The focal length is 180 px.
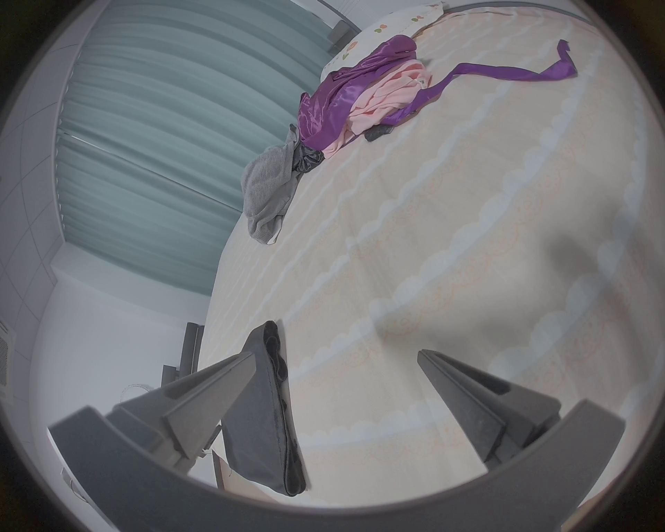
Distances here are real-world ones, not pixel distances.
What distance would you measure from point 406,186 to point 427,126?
0.290 feet

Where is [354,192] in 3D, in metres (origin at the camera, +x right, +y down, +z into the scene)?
(0.029, -0.094, 0.217)

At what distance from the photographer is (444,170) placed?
0.13 meters

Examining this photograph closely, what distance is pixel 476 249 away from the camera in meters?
0.10

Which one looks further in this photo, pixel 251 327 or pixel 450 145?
pixel 251 327

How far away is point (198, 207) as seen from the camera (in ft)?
4.62

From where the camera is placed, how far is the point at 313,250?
244mm

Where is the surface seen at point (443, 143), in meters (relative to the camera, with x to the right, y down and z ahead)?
(0.107, -0.118, 0.134)

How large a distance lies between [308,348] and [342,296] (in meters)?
0.07

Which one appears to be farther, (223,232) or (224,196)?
(223,232)

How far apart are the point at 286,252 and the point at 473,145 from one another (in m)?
0.30

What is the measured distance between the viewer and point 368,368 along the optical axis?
0.13 m

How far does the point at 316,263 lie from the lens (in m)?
0.23

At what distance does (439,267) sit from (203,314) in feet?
9.60

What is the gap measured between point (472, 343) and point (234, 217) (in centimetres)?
190.4

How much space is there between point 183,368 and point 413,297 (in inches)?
106.54

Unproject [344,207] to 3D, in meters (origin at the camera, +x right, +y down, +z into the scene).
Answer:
(0.016, -0.075, 0.222)

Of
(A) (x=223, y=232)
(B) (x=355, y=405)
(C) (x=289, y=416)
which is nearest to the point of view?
(B) (x=355, y=405)

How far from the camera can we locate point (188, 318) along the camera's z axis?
201.3 cm

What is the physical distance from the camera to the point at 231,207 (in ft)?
4.93

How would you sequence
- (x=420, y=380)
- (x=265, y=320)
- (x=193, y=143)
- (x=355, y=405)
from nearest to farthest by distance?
(x=420, y=380) → (x=355, y=405) → (x=265, y=320) → (x=193, y=143)

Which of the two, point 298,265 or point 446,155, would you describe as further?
point 298,265

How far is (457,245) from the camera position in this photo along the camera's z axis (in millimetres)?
106
